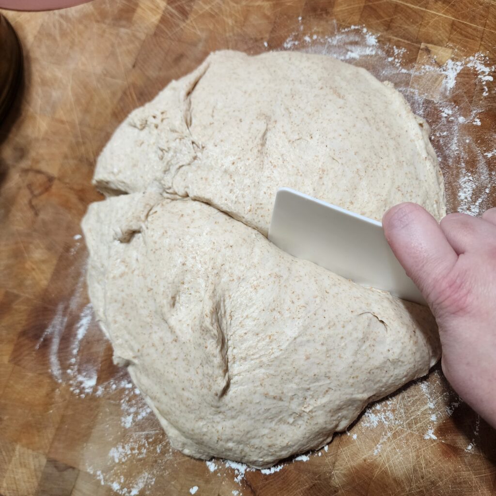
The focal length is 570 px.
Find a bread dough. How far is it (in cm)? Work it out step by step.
Location: (220, 262)
Opposite edges: (238, 458), (273, 54)
Apparent span = sqrt((273 - 238)^2 + (458 - 54)^2) = 406 px
Real span: about 24.5 cm
Distance = focal length * real span / apparent span = 570 * 24.5 / 406 = 34.4 cm
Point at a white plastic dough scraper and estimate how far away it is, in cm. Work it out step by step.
Location: (338, 242)
Opposite edges: (274, 205), (425, 302)
Apparent span = sqrt((425 - 274)^2 + (302 - 205)^2) = 179 px
Real span: about 10.3 cm
Distance = focal length * real span / apparent span = 570 * 10.3 / 179 = 32.8 cm
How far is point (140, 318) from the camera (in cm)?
34.9
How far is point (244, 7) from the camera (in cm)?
43.0
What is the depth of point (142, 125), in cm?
36.9
